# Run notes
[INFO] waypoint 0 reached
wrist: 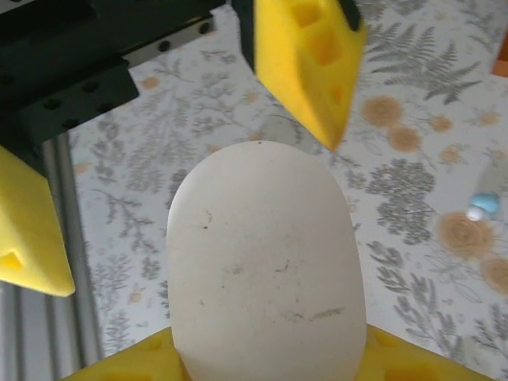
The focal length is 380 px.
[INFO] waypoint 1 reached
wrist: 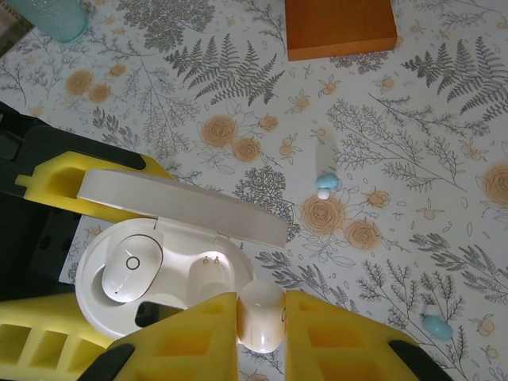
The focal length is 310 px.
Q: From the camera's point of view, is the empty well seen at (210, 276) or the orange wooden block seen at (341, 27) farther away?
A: orange wooden block
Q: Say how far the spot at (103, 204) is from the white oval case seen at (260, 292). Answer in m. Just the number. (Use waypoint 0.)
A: 0.346
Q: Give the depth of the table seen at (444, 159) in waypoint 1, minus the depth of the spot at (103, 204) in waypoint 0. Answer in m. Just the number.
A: -0.082
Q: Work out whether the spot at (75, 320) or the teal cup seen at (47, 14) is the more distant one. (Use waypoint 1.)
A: teal cup seen at (47, 14)
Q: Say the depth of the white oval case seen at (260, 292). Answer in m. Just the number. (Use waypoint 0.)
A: 0.073
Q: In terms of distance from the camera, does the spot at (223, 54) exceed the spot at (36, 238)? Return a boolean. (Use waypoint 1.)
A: True
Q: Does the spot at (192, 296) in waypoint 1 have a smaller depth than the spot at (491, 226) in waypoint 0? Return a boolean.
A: True
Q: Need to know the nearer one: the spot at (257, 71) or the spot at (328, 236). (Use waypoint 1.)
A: spot at (328, 236)
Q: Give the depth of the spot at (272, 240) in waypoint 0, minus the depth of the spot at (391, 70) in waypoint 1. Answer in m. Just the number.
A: -0.266
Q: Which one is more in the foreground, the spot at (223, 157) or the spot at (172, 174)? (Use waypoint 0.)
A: spot at (223, 157)
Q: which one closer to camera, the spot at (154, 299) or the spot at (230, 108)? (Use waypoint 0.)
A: spot at (154, 299)
